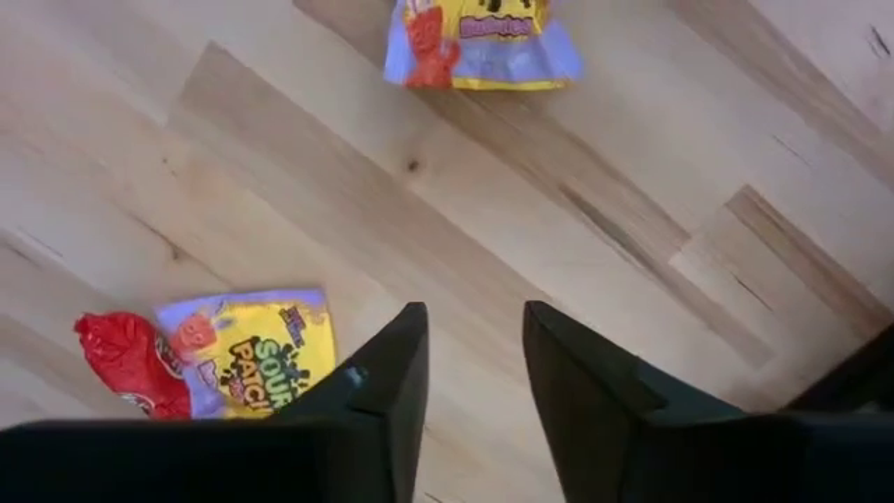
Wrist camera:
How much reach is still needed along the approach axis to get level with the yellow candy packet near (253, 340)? 3.6 inches
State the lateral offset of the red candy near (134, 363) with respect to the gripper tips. left 6.0 inches
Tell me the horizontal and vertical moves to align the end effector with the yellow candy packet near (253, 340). left 4.0 inches, then down 2.4 inches
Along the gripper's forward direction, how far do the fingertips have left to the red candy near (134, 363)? 3.1 inches
